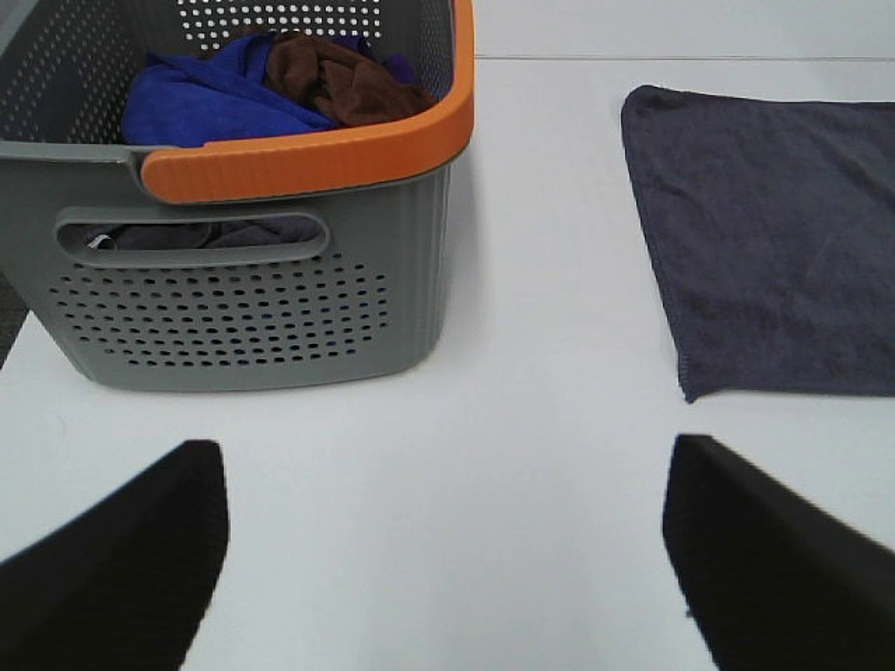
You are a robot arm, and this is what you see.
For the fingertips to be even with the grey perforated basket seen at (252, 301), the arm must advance 23.5 cm.
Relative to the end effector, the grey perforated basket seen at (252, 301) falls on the left.
